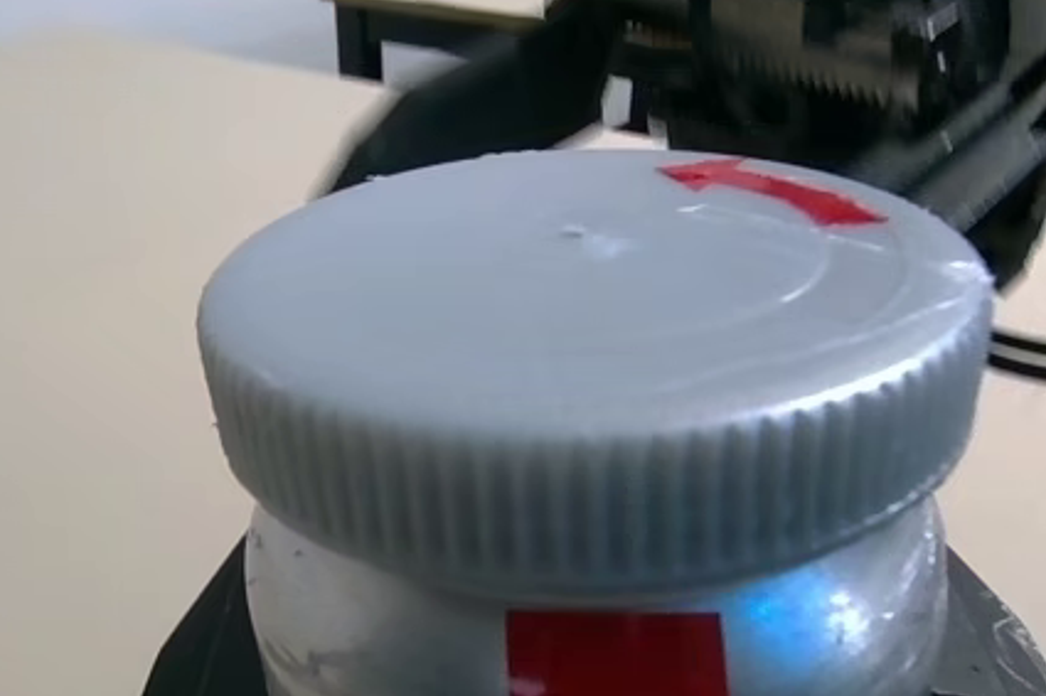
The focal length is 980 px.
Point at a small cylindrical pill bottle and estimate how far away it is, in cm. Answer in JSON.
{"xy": [596, 682], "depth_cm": 6.5}
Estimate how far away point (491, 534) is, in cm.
6.0
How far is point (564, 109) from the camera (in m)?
0.200
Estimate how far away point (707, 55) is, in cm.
18.7
